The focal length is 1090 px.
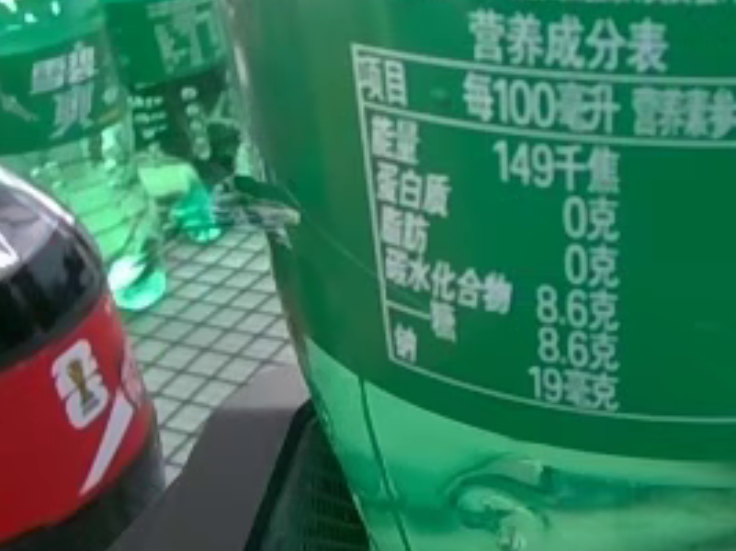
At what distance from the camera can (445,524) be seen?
6.9cm

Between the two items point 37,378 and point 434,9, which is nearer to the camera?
point 434,9

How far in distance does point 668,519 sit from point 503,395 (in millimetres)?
13

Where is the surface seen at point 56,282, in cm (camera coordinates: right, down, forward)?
(-5.4, 0.1, 20.5)

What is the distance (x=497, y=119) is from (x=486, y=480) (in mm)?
23

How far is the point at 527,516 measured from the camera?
0.213 feet

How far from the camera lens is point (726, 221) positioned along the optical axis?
0.052 meters

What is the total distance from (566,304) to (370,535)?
3.1cm

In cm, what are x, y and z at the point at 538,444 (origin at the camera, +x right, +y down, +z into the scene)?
(1.0, 1.0, 6.2)

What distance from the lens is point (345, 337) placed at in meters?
0.066

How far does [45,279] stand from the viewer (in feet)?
0.668

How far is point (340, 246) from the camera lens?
0.062 m

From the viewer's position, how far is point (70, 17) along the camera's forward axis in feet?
1.069

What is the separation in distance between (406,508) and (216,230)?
36.9cm

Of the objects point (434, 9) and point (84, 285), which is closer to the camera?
point (434, 9)

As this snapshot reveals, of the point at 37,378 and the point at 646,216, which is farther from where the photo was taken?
the point at 37,378

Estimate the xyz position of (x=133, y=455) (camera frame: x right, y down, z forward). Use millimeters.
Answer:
(-45, 36, 226)

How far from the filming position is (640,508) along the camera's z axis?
6.2 centimetres

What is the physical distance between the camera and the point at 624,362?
5.7cm
